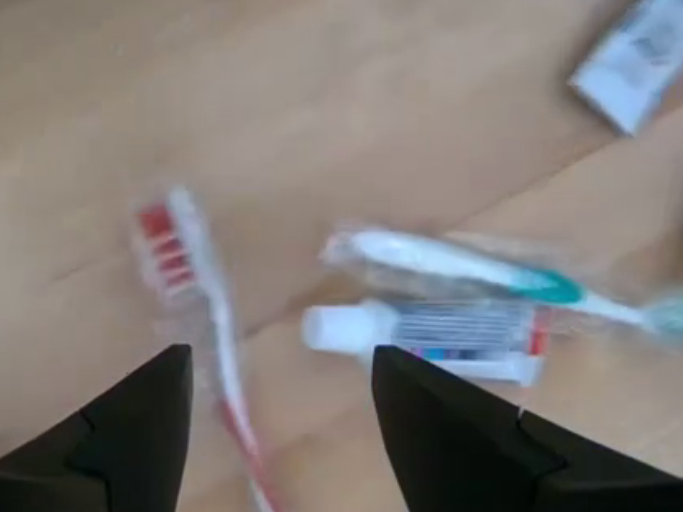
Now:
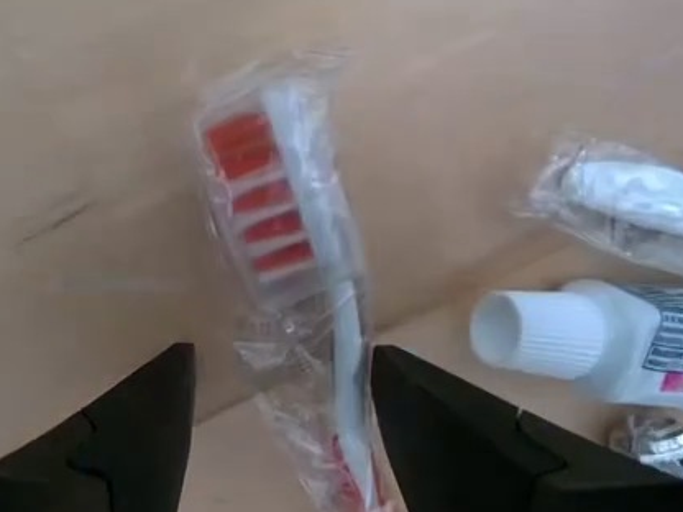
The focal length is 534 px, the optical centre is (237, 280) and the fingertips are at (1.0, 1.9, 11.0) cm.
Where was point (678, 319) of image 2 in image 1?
[412, 318]
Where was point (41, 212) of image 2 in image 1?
[54, 268]
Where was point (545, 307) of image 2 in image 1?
[336, 315]
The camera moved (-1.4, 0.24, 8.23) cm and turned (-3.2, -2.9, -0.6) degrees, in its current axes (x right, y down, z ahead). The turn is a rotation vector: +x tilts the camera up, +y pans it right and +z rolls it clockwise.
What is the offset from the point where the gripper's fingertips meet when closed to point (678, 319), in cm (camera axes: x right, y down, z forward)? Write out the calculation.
Same point in image 1: (412, 318)
Lens distortion: small
Without the rotation = (412, 318) rotated by (3.2, 2.9, 0.6) degrees = (442, 291)
Parallax in x = 442 - 678 = -236 px
Pixels from centre = 442 - 237 = 205 px
Depth = (focal length * move right - pixels from centre * move ahead) / parallax = (534 * (-1.4) - 205 * 8.23) / (-236) = (-747.6 - 1687.15) / (-236) = -2434.75 / (-236) = 10.3 cm
Right of the camera = (x - centre x) * depth / focal length = (678 - 237) * 10.3 / 534 = 8.5 cm
Down from the camera = (y - centre y) * depth / focal length = (319 - 280) * 10.3 / 534 = 0.8 cm
From the fingertips = (right, down, depth) - fingertips = (8.5, 0.8, 10.3) - (1.0, 1.9, 11.0) = (7.5, -1.1, -0.7) cm
If I closed now, would that point be between the fingertips? no
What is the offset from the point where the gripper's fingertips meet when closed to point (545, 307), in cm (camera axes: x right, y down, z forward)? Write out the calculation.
Same point in image 1: (336, 315)
Lens distortion: small
Without the rotation = (336, 315) rotated by (3.2, 2.9, 0.6) degrees = (364, 287)
Parallax in x = 364 - 545 = -181 px
Pixels from centre = 364 - 237 = 127 px
Depth = (focal length * move right - pixels from centre * move ahead) / parallax = (534 * (-1.4) - 127 * 8.23) / (-181) = (-747.6 - 1045.21) / (-181) = -1792.81 / (-181) = 9.9 cm
Right of the camera = (x - centre x) * depth / focal length = (545 - 237) * 9.9 / 534 = 5.7 cm
Down from the camera = (y - centre y) * depth / focal length = (307 - 280) * 9.9 / 534 = 0.5 cm
From the fingertips = (right, down, depth) - fingertips = (5.7, 0.5, 9.9) - (1.0, 1.9, 11.0) = (4.7, -1.4, -1.1) cm
If I closed now, would that point be between the fingertips? maybe
